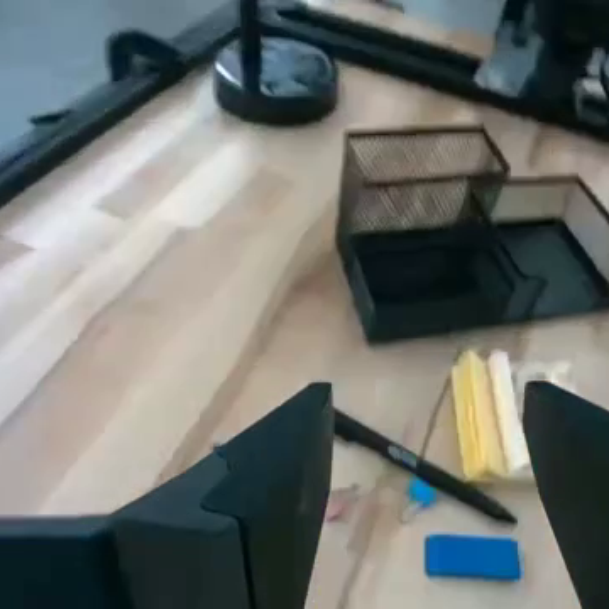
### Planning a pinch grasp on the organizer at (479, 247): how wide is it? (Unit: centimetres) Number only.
14.0

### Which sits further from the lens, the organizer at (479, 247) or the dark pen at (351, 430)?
organizer

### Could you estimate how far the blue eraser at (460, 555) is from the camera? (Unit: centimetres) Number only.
28.8

